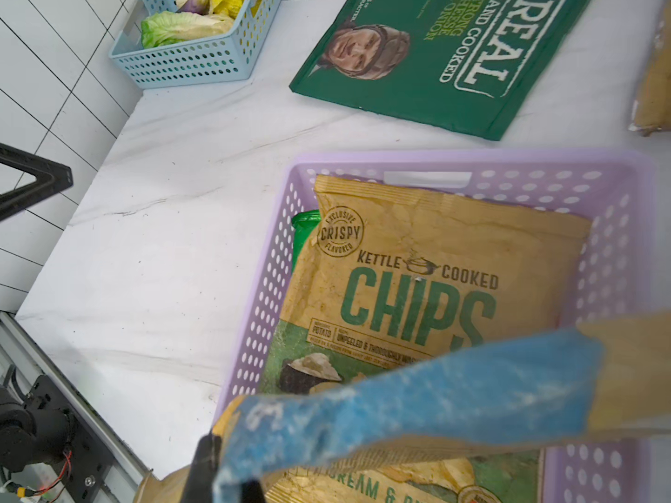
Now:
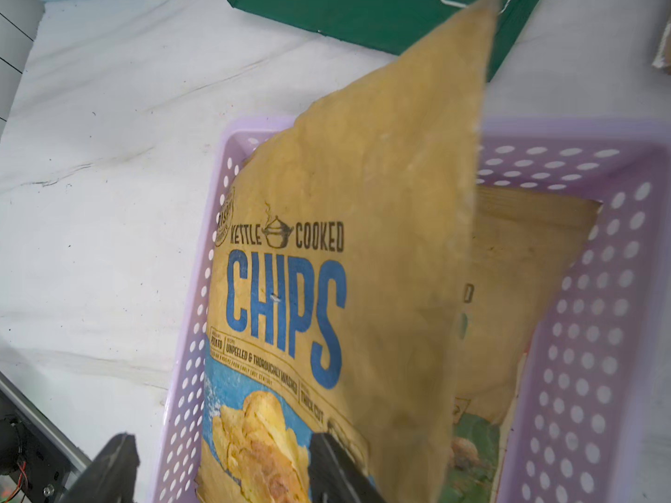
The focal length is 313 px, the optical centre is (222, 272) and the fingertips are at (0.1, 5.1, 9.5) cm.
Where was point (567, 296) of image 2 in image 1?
[583, 291]
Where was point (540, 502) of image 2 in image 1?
[581, 501]
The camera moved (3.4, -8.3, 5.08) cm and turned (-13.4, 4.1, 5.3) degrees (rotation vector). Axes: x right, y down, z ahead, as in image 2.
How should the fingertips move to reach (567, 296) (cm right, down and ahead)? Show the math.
Match in image 1: (583, 291)
Lens distortion: small
With the camera's turn undone = (583, 291) rotated by (13.4, -4.1, -5.3) degrees = (540, 188)
Parallax in y = 188 - 296 = -108 px
Pixels from centre = 188 - 272 = -84 px
Depth = (focal length * move down - pixels from centre * move ahead) / parallax = (313 * (-8.3) - (-84) * 5.08) / (-108) = (-2597.9 - (-426.72)) / (-108) = -2171.18 / (-108) = 20.1 cm
Right of the camera: about 22.3 cm
Down from the camera: about 1.4 cm
Offset = (right, down, depth) - fingertips = (22.3, 1.4, 20.1) - (0.1, 5.1, 9.5) = (22.2, -3.7, 10.6) cm
Between the fingers? no
